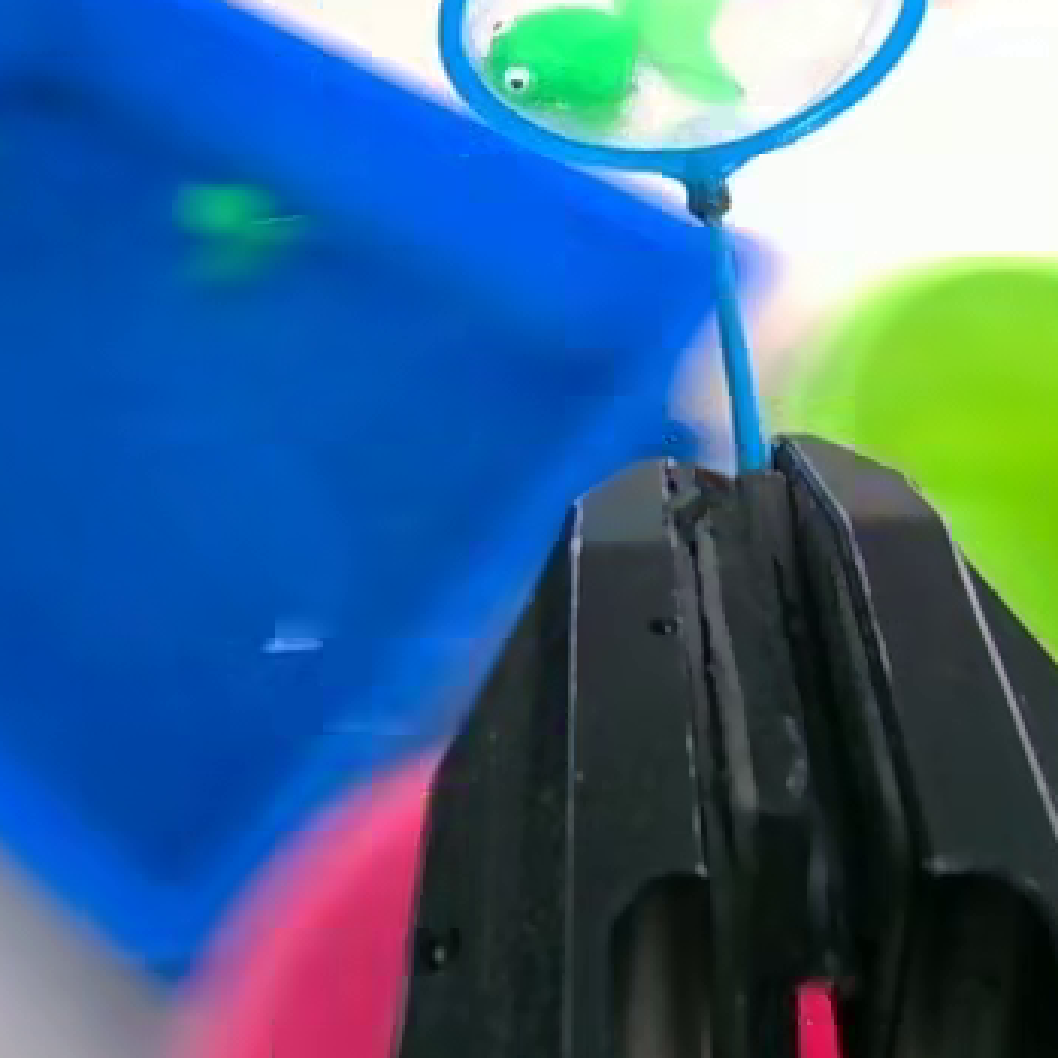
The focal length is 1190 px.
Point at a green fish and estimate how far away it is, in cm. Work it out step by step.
Position in the image: (563, 61)
Edge pixels: (488, 55), (722, 8)
Apparent span = sqrt((722 - 488)^2 + (55 - 8)^2) = 239 px
Physical span ≈ 3.7 cm
Depth = focal length * physical span / apparent span = 1190 * 3.7 / 239 = 18.4 cm
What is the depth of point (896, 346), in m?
0.270
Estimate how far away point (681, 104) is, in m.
0.174
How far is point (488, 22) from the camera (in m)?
0.179
